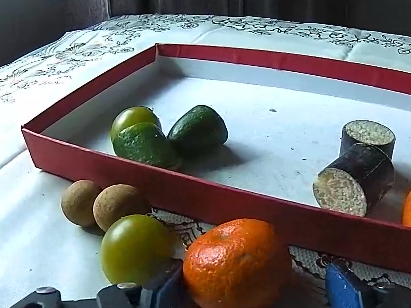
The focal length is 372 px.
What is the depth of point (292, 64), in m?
0.319
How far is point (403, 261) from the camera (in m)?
0.162
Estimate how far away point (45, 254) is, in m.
0.175
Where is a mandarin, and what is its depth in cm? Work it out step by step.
Location: (237, 266)
Edge pixels: (191, 297), (284, 242)
Size in pixels = sqrt((284 - 191)^2 + (297 - 242)^2) = 108 px
Physical size ≈ 3.7 cm
Distance = focal length * physical size / size in pixels = 372 * 3.7 / 108 = 12.7 cm
